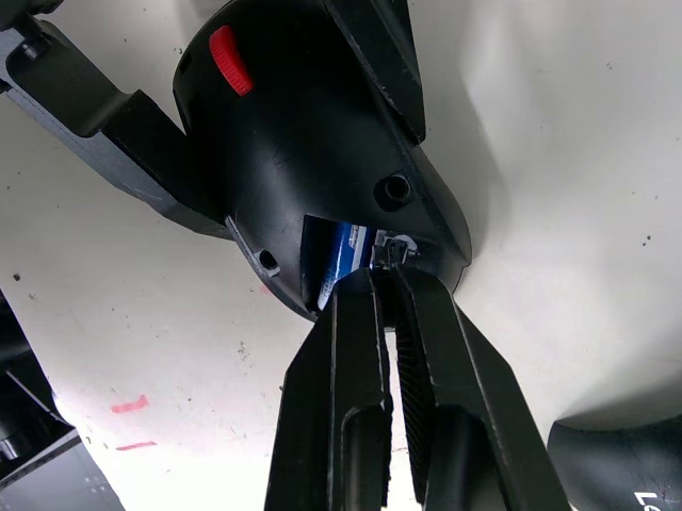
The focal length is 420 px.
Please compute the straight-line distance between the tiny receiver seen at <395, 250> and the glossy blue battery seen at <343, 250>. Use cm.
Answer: 1.4 cm
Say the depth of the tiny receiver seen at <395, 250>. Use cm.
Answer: 10.6 cm
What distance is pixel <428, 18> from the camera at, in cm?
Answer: 11.2 cm
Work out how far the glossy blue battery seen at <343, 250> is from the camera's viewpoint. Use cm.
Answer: 11.1 cm
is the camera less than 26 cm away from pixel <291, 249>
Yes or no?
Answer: yes
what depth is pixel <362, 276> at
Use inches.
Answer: 3.9 in
